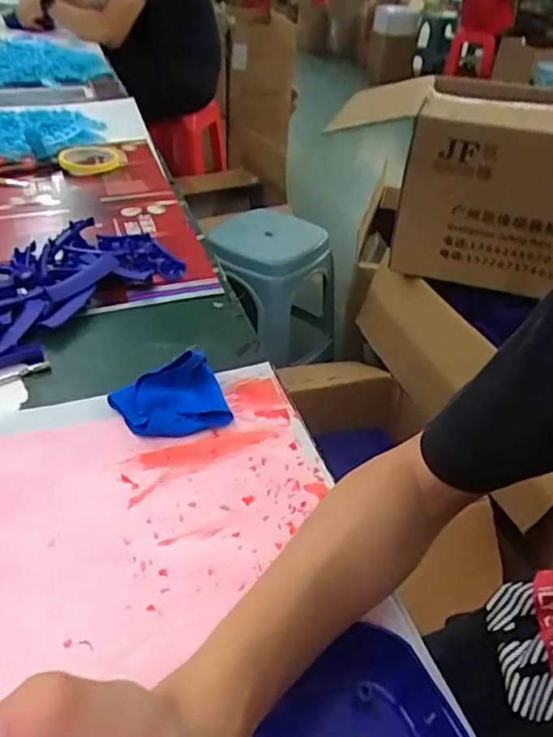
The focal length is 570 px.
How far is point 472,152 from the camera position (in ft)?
3.68

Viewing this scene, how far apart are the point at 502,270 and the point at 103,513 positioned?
1009 millimetres

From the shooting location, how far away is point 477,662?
41.8 cm

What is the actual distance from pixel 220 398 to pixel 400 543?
0.23m

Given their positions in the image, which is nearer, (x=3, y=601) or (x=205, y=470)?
(x=3, y=601)

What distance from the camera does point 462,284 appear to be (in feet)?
3.98

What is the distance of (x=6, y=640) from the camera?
1.149 ft

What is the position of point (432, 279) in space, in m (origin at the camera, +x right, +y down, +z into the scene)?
(0.332, -0.190, 1.222)

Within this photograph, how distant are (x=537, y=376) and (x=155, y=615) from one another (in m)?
0.27

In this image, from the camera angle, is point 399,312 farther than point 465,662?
Yes

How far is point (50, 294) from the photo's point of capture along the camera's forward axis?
0.63 m

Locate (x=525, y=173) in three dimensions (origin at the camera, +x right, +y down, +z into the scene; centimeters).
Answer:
(47.3, -37.0, 109.1)

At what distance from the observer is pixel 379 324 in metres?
1.25

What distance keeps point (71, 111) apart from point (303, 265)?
0.64m

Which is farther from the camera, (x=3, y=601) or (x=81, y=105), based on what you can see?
(x=81, y=105)

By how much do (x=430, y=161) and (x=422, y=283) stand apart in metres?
0.25

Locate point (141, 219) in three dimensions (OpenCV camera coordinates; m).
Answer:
(-0.194, -0.215, 0.828)

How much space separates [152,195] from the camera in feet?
2.95

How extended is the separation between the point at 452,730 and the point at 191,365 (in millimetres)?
338

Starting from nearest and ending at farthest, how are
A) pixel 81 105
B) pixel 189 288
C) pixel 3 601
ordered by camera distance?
pixel 3 601
pixel 189 288
pixel 81 105

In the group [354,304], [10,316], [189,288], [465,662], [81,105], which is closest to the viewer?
[465,662]

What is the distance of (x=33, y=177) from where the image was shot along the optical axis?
926 millimetres

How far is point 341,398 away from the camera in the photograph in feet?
4.16
